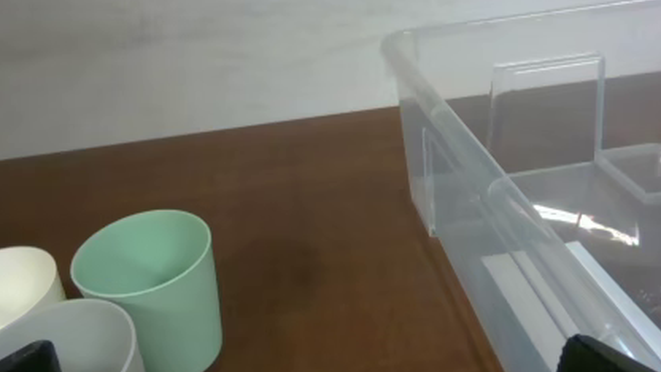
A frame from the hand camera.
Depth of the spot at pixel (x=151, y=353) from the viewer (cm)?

roughly 27.7 cm

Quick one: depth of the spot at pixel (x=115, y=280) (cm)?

roughly 30.8 cm

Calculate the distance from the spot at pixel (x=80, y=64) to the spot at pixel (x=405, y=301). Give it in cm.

roughly 45.5 cm

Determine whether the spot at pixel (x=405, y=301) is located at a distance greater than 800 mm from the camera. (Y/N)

N

